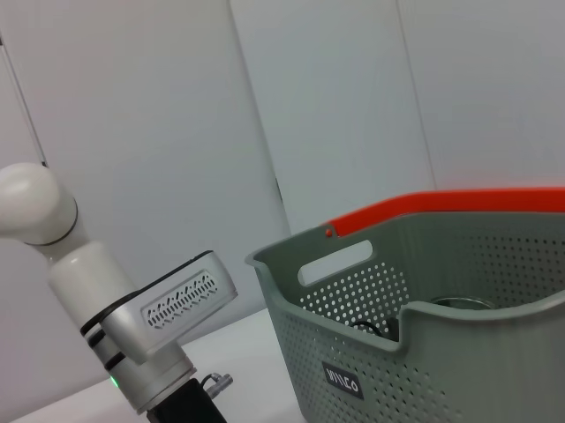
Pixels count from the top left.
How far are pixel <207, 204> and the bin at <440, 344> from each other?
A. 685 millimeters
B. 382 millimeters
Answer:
A
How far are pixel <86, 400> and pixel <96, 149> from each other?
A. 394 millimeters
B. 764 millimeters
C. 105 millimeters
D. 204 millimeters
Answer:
A
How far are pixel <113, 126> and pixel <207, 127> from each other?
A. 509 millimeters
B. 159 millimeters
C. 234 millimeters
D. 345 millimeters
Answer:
B
